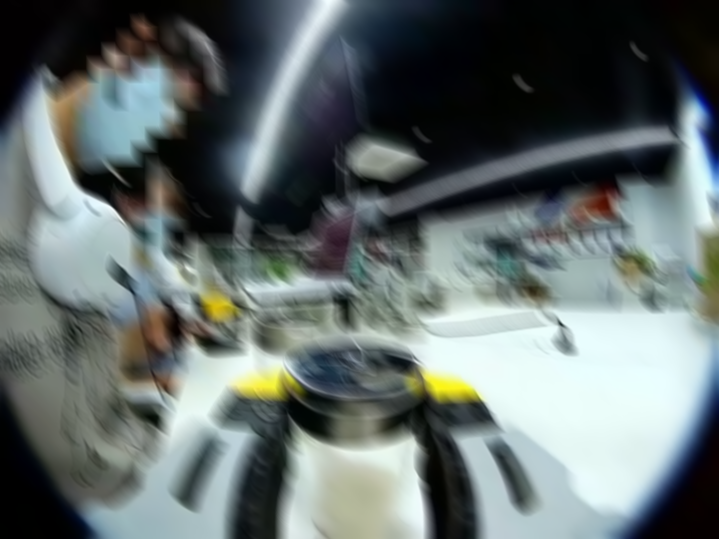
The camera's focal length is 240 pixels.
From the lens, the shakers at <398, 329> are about 1.1 ft away.
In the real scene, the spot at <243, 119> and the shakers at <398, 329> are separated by 10.0 ft, point to point.
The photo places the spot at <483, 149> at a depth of 9.4 ft.
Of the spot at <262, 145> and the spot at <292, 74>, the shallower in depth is the spot at <292, 74>.
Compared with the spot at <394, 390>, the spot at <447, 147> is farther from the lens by 9.4 ft.
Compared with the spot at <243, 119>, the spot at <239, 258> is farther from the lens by 8.4 ft.
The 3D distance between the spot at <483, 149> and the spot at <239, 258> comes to 16.8 ft.
